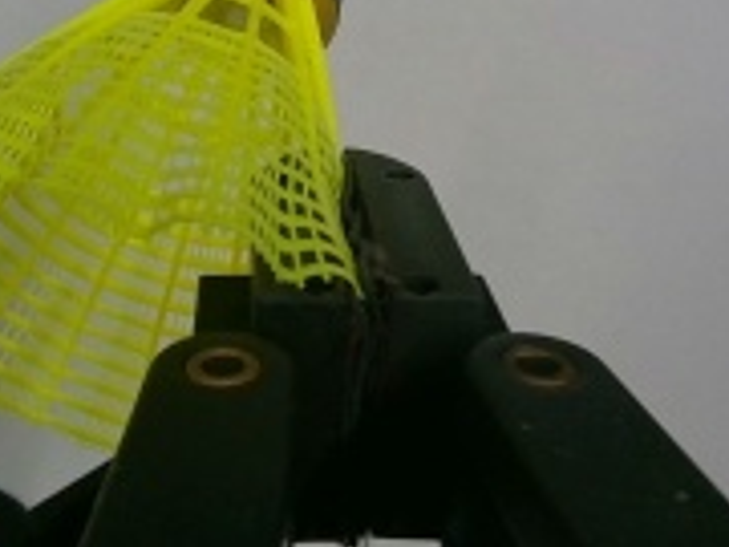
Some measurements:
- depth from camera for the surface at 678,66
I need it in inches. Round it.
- approx. 12 inches
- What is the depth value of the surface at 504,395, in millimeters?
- approx. 74 millimeters
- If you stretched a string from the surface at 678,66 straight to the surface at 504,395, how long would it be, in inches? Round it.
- approx. 11 inches
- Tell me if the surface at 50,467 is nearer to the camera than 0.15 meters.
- nope
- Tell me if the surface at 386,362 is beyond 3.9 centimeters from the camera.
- yep
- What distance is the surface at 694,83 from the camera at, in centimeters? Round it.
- approx. 32 centimeters
